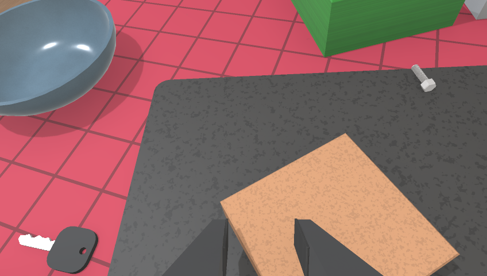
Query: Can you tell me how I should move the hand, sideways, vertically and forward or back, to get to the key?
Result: 10.9 centimetres to the left; 2.4 centimetres down; 3.1 centimetres forward
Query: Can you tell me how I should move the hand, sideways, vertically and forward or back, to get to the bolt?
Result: 11.8 centimetres to the right; 7.3 centimetres up; 8.5 centimetres forward
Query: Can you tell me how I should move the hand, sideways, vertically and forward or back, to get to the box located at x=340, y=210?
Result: 4.0 centimetres to the right; 0.7 centimetres up; 1.0 centimetres forward
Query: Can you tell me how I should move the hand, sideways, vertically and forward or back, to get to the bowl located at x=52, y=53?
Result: 17.5 centimetres to the left; 9.6 centimetres up; 15.3 centimetres forward
